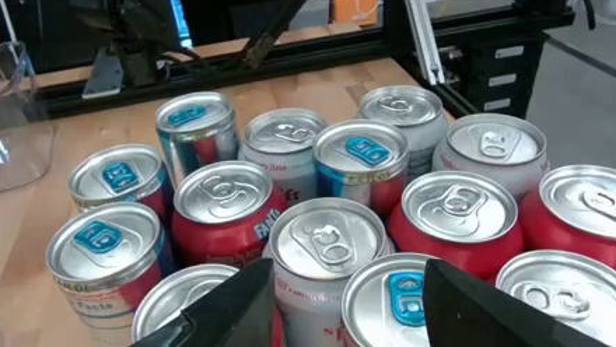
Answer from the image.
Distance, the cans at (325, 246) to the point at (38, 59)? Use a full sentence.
Between the cans at (325, 246) and the point at (38, 59), the distance is 906 millimetres.
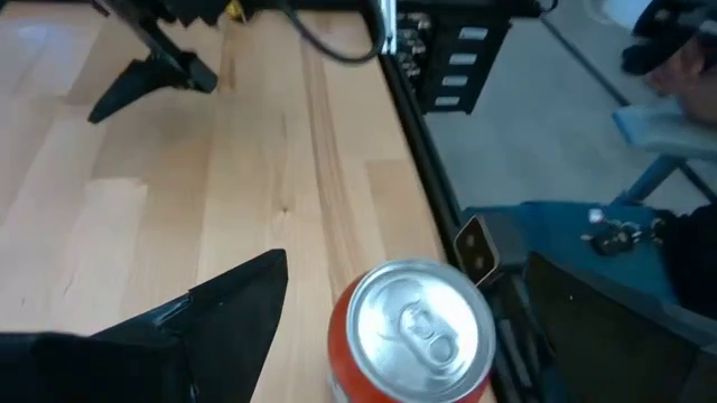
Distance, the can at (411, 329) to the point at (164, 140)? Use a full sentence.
Between the can at (411, 329) and the point at (164, 140), the distance is 307 millimetres.
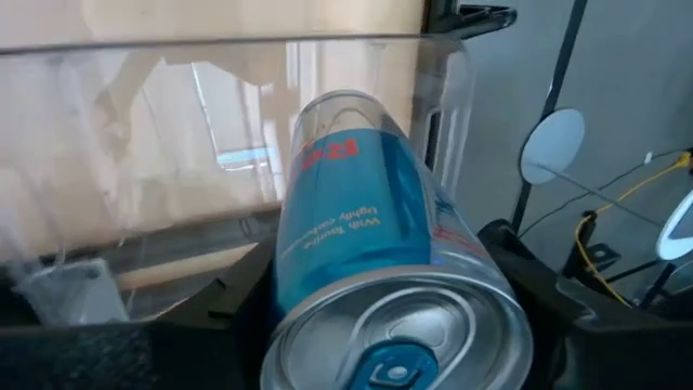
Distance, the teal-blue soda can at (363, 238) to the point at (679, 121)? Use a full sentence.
Between the teal-blue soda can at (363, 238) and the point at (679, 121), the distance is 2827 millimetres.
